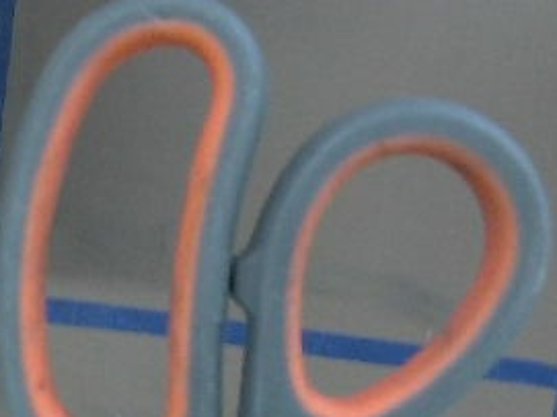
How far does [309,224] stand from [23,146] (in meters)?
0.046

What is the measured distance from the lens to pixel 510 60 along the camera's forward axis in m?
0.376

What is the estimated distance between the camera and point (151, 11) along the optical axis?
0.471 feet

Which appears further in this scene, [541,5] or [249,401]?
[541,5]

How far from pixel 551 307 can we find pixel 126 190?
171mm

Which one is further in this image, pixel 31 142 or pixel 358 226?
pixel 358 226

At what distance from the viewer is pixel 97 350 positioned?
352mm

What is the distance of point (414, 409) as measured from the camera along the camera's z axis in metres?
0.142

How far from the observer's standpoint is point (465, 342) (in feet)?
0.478

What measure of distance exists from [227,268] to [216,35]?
0.034m

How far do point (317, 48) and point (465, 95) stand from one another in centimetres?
5.8

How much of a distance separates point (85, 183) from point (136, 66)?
46mm

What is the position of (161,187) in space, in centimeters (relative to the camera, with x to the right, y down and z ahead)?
(-4.3, -0.8, 35.3)

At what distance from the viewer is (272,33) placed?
1.172 feet

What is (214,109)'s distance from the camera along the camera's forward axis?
0.143 metres

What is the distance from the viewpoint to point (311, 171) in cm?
14.2

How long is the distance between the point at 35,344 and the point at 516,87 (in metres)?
0.275

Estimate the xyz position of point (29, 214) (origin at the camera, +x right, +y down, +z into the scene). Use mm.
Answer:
(-37, 1, 141)

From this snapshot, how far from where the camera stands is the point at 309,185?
0.466 ft

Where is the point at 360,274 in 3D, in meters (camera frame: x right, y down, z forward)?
(0.031, 0.025, 0.371)

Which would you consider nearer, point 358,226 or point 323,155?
point 323,155
